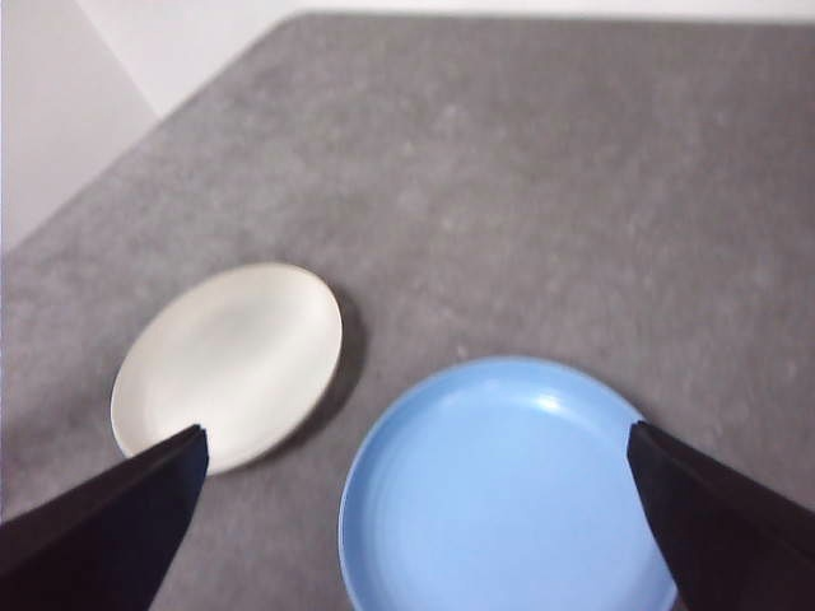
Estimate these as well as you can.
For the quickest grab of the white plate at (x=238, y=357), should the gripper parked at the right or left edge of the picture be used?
left
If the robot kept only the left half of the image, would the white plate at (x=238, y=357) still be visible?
yes
